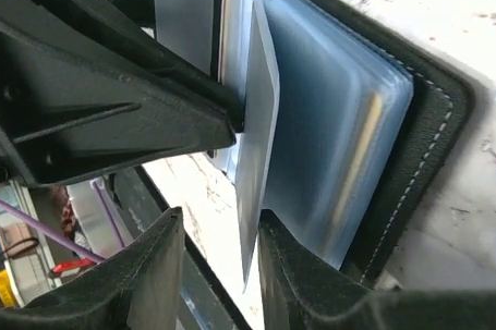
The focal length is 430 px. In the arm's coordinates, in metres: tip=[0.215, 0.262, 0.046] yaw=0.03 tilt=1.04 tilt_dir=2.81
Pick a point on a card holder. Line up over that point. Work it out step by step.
Card holder: at (375, 111)
Spot straight below the gripper: (278, 193)
Offset right in the image ≈ 0.041 m
Offset up in the image ≈ 0.051 m
Image right, in the arm's axes = (cos(yaw), sin(yaw)) = (cos(0.03), sin(0.03)) = (1.000, 0.030)
Image up, in the arm's axes = (-sin(yaw), cos(yaw)) = (-0.030, 1.000)
Move = offset right × image right + offset up × image up = 0.041 × (1.000, 0.030) + 0.051 × (-0.030, 1.000) = (0.039, 0.052) m
New position = tip + move = (0.215, 0.262) + (0.039, 0.052) = (0.254, 0.314) m
Distance to move = √(0.039² + 0.052²) = 0.065 m
Already lined up (within 0.02 m)? 0.065 ≥ 0.02, so no
